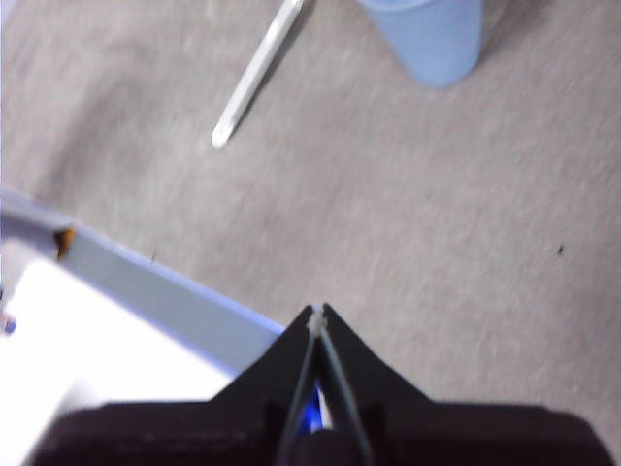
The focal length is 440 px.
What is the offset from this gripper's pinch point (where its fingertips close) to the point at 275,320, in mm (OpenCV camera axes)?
(-34, 45, 216)

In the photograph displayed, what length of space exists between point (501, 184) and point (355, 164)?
0.113 metres

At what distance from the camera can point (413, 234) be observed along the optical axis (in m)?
0.324

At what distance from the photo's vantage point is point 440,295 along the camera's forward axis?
30.3cm

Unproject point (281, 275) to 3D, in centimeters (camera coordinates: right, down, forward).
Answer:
(-3.0, 3.6, 35.9)

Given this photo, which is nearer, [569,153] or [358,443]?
[358,443]

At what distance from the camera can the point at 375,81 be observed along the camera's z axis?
1.239 feet

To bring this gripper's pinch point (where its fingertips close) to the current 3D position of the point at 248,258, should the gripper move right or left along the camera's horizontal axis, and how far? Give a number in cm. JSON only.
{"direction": "left", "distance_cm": 6.0}

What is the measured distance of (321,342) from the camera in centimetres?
11.0

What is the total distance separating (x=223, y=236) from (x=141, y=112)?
205 mm

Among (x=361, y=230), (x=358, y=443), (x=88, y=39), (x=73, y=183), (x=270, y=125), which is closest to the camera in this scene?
(x=358, y=443)

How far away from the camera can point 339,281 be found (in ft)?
1.106

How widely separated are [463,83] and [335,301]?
19.7 cm

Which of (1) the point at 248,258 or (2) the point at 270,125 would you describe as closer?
(1) the point at 248,258

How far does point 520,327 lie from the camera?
278 millimetres

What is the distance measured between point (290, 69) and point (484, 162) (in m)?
0.209

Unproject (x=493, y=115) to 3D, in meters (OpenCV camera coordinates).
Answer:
(0.130, -0.087, 0.326)

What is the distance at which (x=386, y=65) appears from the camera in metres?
0.378

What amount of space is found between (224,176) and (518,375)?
0.963ft

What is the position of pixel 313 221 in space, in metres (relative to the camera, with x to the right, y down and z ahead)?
(-0.004, -0.008, 0.361)

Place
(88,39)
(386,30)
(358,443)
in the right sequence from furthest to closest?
(88,39) → (386,30) → (358,443)

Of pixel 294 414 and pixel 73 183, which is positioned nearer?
pixel 294 414

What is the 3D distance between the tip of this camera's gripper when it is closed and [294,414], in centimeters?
4.9

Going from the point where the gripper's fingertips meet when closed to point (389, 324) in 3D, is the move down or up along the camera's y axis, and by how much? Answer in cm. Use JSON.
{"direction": "down", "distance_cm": 4.0}

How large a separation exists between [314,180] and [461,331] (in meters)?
0.169

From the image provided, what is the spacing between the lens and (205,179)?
425 mm

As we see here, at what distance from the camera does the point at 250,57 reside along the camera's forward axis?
450 mm
